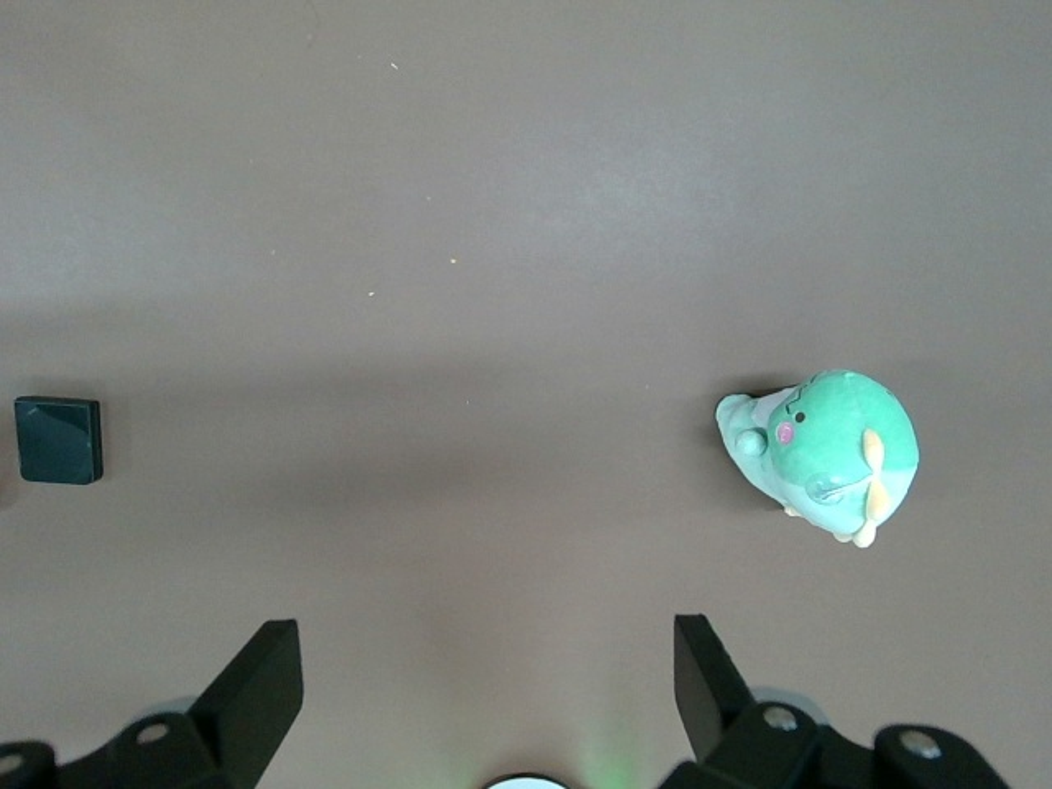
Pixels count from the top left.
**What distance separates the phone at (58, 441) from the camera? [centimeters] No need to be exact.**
Roughly 61 centimeters.

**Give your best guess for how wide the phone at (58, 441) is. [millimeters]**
Close to 76 millimeters.

